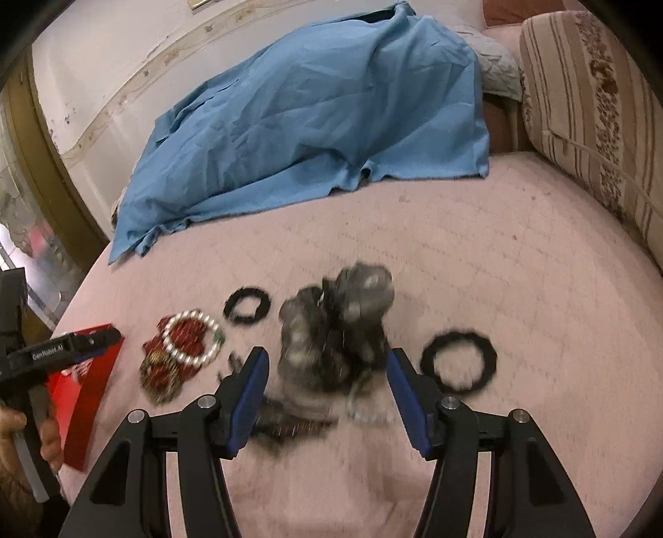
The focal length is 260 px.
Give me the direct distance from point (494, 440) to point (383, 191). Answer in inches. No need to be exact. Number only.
15
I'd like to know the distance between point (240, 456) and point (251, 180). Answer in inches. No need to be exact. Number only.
19
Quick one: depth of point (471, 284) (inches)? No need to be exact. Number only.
8
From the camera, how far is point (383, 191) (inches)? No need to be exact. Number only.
15
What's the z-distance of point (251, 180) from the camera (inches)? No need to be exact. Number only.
19
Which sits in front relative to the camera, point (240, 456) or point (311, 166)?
point (240, 456)
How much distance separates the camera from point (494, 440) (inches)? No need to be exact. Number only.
2
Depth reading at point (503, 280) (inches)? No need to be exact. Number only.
8
